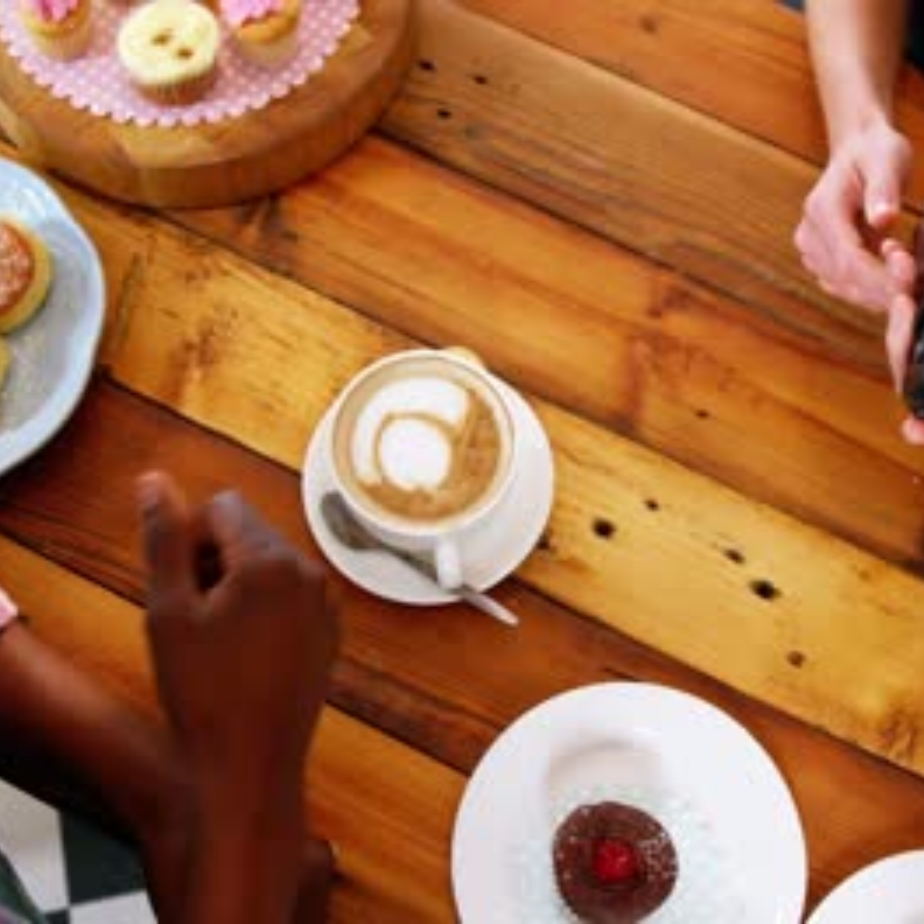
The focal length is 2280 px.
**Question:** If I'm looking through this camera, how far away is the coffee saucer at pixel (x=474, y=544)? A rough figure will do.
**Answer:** 1.3m.

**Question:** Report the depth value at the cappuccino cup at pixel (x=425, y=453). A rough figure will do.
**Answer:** 1.3m.

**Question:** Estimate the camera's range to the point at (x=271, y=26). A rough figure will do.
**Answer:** 1.4m.

